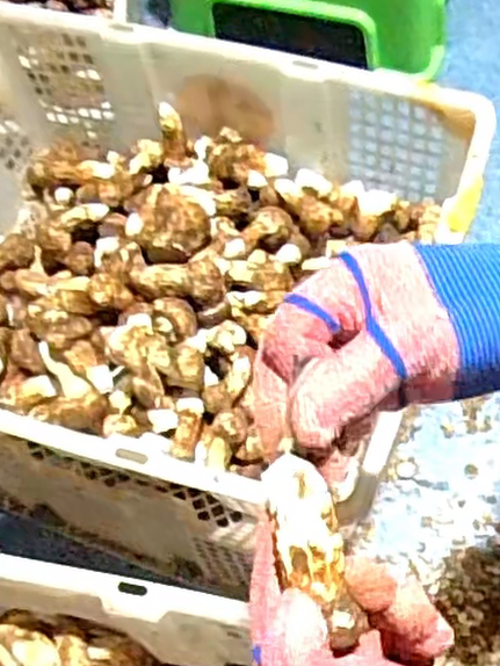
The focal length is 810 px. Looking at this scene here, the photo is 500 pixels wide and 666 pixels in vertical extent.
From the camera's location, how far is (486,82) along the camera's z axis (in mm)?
1044

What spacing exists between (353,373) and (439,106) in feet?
1.335

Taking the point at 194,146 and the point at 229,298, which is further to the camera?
the point at 194,146

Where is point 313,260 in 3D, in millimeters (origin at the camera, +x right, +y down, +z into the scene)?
(57, -61, 711)

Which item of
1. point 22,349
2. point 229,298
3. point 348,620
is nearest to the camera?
point 348,620

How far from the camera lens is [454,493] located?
31.90 inches

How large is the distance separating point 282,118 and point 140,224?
0.153 meters

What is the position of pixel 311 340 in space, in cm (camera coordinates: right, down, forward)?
(2.3, 0.4, 29.9)

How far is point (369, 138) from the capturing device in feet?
2.285

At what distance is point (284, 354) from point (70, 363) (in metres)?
0.419

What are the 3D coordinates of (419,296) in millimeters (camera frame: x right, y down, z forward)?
(62, -13, 291)

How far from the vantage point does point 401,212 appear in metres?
0.720

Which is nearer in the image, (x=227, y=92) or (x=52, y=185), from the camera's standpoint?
(x=227, y=92)

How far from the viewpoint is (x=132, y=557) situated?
837mm

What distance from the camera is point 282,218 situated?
27.95 inches

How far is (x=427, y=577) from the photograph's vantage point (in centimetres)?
77.1

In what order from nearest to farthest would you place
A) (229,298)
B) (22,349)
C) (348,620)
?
(348,620) < (229,298) < (22,349)

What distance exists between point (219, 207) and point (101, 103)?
192mm

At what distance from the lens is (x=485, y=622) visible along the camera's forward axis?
734mm

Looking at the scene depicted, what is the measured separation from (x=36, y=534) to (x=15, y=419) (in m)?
0.361

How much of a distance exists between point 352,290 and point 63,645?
0.381 metres

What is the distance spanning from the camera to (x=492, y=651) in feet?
2.366
